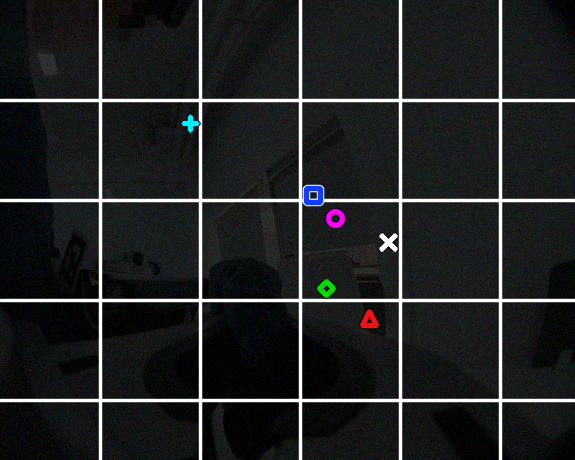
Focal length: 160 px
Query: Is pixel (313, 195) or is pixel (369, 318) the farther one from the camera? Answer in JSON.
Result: {"estimate": "pixel (313, 195)"}
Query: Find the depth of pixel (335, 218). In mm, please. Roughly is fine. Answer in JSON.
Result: {"estimate_mm": 837}
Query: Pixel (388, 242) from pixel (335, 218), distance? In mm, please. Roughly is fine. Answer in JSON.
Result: {"estimate_mm": 371}
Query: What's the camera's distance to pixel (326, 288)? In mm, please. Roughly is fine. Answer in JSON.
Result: {"estimate_mm": 200}
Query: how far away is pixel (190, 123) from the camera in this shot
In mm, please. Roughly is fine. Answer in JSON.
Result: {"estimate_mm": 1631}
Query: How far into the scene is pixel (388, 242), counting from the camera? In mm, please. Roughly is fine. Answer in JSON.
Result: {"estimate_mm": 486}
